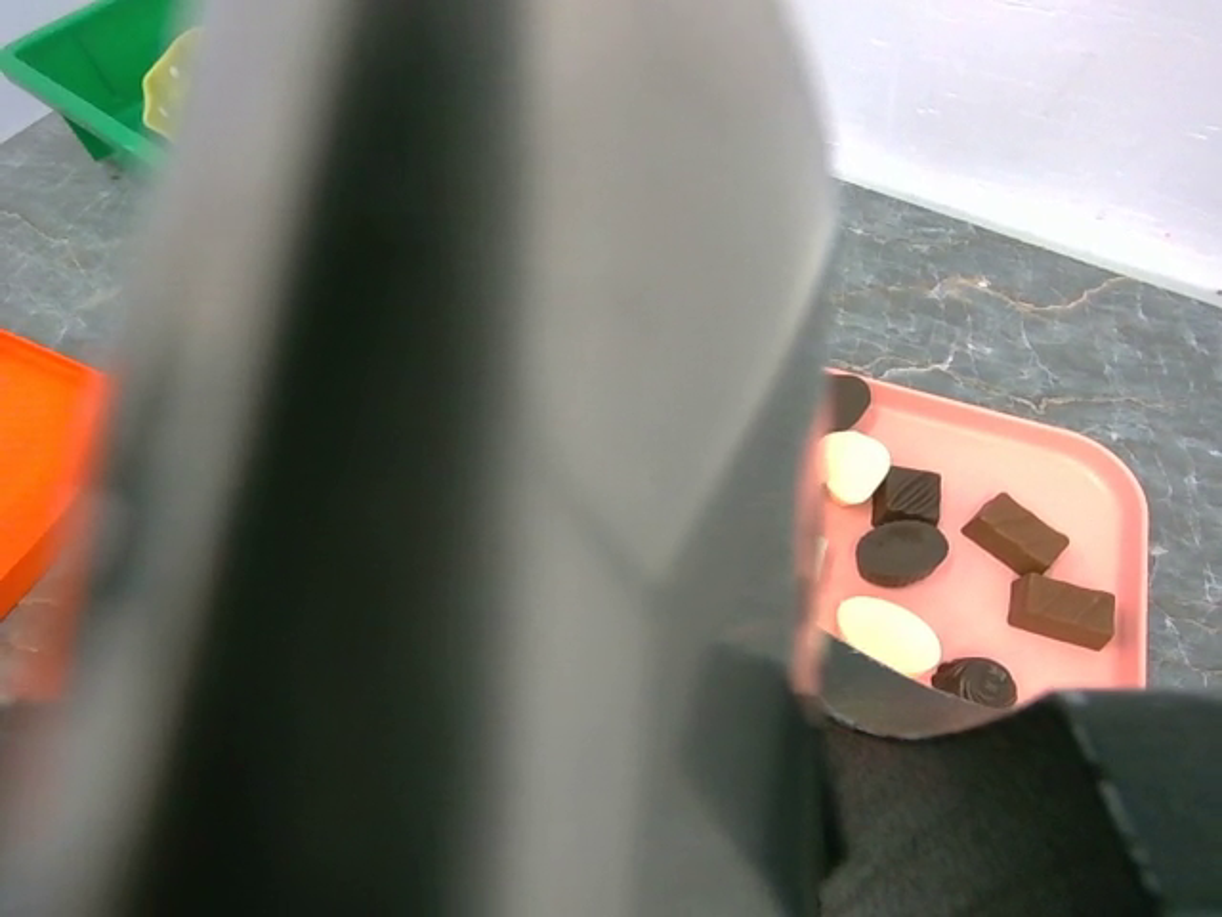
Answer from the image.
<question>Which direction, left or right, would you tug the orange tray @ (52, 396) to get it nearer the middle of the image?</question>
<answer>Right</answer>
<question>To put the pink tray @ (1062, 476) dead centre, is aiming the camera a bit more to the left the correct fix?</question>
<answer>No</answer>
